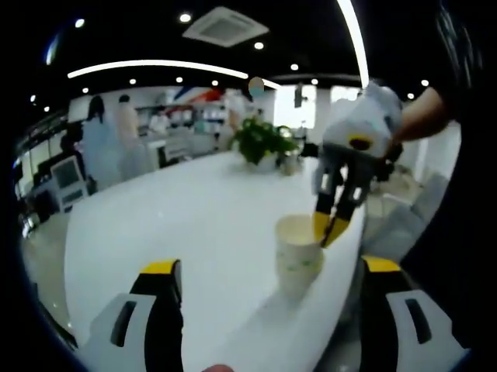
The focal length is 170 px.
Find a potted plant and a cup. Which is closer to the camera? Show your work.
Potted plant: pixel (262, 142), depth ≈ 80.7 cm
Cup: pixel (299, 252), depth ≈ 19.0 cm
Compare the depths: 19.0 < 80.7
Answer: cup
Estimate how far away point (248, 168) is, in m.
1.00
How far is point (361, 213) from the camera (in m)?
0.54
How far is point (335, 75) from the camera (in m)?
3.59
